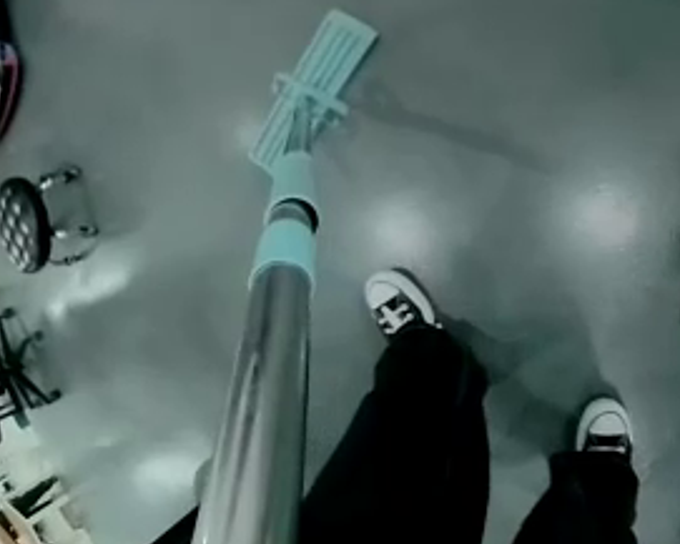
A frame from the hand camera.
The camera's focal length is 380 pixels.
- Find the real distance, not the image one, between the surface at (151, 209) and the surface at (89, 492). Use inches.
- 87.0 inches
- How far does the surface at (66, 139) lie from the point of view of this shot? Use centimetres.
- 117.3 centimetres
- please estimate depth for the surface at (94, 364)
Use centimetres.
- 141.6 centimetres
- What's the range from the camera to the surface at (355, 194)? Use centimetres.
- 82.4 centimetres
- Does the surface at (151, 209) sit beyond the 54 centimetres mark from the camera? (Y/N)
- Y
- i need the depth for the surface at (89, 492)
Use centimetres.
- 191.2 centimetres
